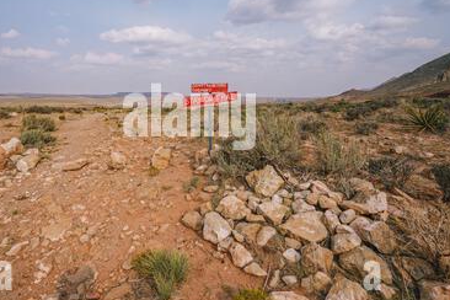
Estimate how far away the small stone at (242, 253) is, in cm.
288.7
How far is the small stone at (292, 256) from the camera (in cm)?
282.7
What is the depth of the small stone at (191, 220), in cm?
356.6
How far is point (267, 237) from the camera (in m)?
3.07
